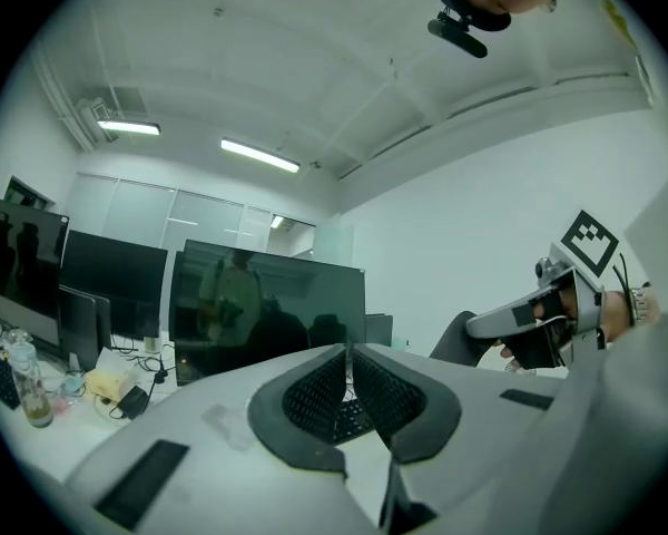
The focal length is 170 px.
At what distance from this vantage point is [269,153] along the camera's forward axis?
6.441ft

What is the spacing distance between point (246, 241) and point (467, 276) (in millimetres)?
2867

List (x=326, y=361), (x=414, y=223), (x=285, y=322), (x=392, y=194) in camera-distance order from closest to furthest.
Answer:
(x=326, y=361) → (x=285, y=322) → (x=414, y=223) → (x=392, y=194)

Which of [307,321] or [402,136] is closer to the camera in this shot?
[307,321]

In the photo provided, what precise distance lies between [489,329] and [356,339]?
51.7cm

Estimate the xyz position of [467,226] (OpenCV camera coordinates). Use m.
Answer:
(1.152, -0.351, 1.188)

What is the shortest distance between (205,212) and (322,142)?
2.180m

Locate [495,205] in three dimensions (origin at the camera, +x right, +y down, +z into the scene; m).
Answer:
(1.321, -0.504, 0.978)

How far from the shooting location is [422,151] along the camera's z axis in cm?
176.5

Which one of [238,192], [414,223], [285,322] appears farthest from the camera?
[238,192]

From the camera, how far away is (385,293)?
1847mm

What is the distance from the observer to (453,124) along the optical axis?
1375 mm

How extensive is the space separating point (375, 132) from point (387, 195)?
1203 millimetres

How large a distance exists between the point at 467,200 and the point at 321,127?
2.284 meters

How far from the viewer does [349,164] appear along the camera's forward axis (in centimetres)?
307.8

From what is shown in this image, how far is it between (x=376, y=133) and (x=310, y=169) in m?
1.484

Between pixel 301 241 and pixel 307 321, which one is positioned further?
pixel 301 241

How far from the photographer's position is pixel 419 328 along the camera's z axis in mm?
1427

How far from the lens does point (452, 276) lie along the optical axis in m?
1.251

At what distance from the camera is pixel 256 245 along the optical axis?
2.588 meters

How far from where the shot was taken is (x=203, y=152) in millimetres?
2044

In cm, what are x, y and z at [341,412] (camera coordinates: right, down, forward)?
(1.4, 40.4, 38.3)

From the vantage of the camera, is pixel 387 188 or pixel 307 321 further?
pixel 387 188
